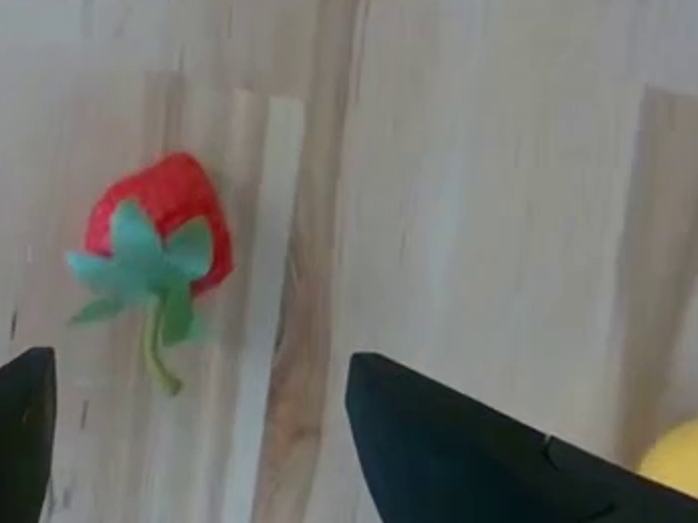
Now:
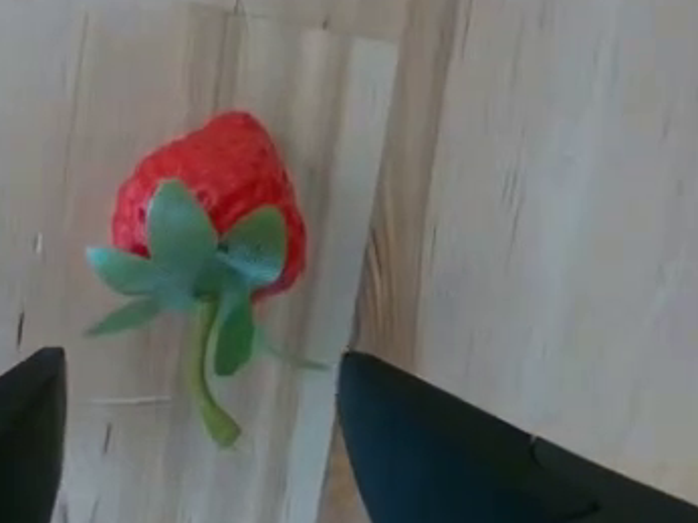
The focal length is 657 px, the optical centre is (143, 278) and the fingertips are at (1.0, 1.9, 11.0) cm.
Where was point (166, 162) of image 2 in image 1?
[126, 189]
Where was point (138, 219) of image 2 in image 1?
[104, 231]
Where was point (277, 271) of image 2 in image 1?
[207, 266]
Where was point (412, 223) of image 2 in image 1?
[323, 231]
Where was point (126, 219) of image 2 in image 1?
[95, 232]
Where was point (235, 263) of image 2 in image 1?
[176, 262]
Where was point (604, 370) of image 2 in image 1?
[484, 338]
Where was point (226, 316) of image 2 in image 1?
[172, 302]
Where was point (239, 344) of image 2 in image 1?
[181, 322]
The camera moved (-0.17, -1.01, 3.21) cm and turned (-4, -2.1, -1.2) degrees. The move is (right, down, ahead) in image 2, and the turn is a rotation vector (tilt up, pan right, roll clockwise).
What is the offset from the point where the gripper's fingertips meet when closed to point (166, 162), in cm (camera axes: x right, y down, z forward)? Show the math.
In image 1: (126, 189)
Lens distortion: small, but the shift is too small to rely on once the turn is undone
Depth: about 9.8 cm
Right of the camera = (x - centre x) * depth / focal length = (166 - 143) * 9.8 / 657 = 0.3 cm
Down from the camera = (y - centre y) * depth / focal length = (162 - 278) * 9.8 / 657 = -1.7 cm
Offset = (right, down, depth) - fingertips = (0.3, -1.7, 9.8) - (1.0, 1.9, 11.0) = (-0.7, -3.6, -1.2) cm
Between the fingers? no
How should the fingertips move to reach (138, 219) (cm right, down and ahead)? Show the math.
In image 1: (104, 231)
Lens distortion: small
With the camera's turn undone = (104, 231) rotated by (4, 2.1, 1.2) degrees = (129, 184)
Parallax in y = 184 - 219 = -35 px
Pixels from centre = 184 - 278 = -94 px
Depth = (focal length * move down - pixels from centre * move ahead) / parallax = (657 * (-1.01) - (-94) * 3.21) / (-35) = (-663.57 - (-301.74)) / (-35) = -361.83 / (-35) = 10.3 cm
Right of the camera = (x - centre x) * depth / focal length = (138 - 143) * 10.3 / 657 = -0.1 cm
Down from the camera = (y - centre y) * depth / focal length = (219 - 278) * 10.3 / 657 = -0.9 cm
Offset = (right, down, depth) - fingertips = (-0.1, -0.9, 10.3) - (1.0, 1.9, 11.0) = (-1.1, -2.8, -0.7) cm
Between the fingers? no
